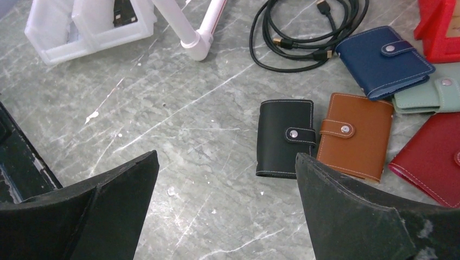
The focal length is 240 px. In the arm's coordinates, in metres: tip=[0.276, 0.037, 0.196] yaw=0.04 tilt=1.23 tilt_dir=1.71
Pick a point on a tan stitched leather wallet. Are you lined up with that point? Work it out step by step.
Tan stitched leather wallet: at (357, 123)
Spot straight below the gripper: (266, 187)
Offset right in the image ≈ 0.121 m
Offset up in the image ≈ 0.074 m
Image right, in the arm's axes = (cos(yaw), sin(yaw)) = (cos(0.04), sin(0.04)) = (0.999, 0.040)
Image up, in the arm's axes = (-sin(yaw), cos(yaw)) = (-0.040, 0.999)
Move = offset right × image right + offset up × image up = 0.121 × (0.999, 0.040) + 0.074 × (-0.040, 0.999) = (0.118, 0.079) m
Goal = tip + move = (0.276, 0.037) + (0.118, 0.079) = (0.394, 0.116) m
Length of the move = √(0.118² + 0.079²) = 0.142 m
Lined up (within 0.02 m)? 0.142 ≥ 0.02, so no
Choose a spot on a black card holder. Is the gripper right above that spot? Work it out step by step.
Black card holder: at (286, 136)
Spot straight below the gripper: (266, 187)
Offset right in the image ≈ 0.033 m
Offset up in the image ≈ 0.059 m
Image right, in the arm's axes = (cos(yaw), sin(yaw)) = (cos(0.04), sin(0.04)) = (0.999, 0.040)
Image up, in the arm's axes = (-sin(yaw), cos(yaw)) = (-0.040, 0.999)
Move = offset right × image right + offset up × image up = 0.033 × (0.999, 0.040) + 0.059 × (-0.040, 0.999) = (0.031, 0.060) m
Goal = tip + move = (0.276, 0.037) + (0.031, 0.060) = (0.307, 0.097) m
Length of the move = √(0.031² + 0.060²) = 0.068 m
Lined up (within 0.02 m)? 0.068 ≥ 0.02, so no
